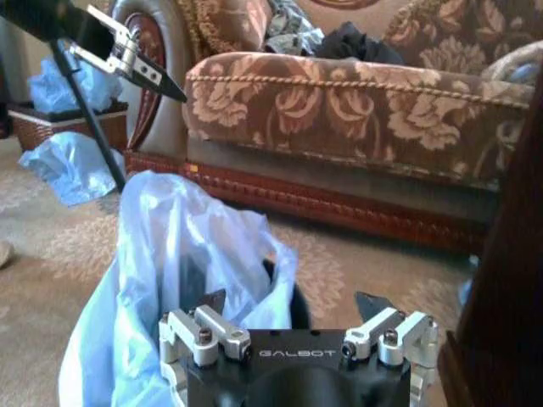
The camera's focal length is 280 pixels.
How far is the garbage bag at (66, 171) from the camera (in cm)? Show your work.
Physical span ≈ 29.8 cm
Edges: (50, 138), (82, 202)
Apparent span = √((82 − 50)² + (202 − 138)²) = 72 px
Distance from the camera = focal length × physical span ÷ apparent span = 280 × 29.8 ÷ 72 = 115.9 cm
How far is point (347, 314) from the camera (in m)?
0.755
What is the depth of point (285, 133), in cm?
85.1
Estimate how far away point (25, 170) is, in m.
1.266
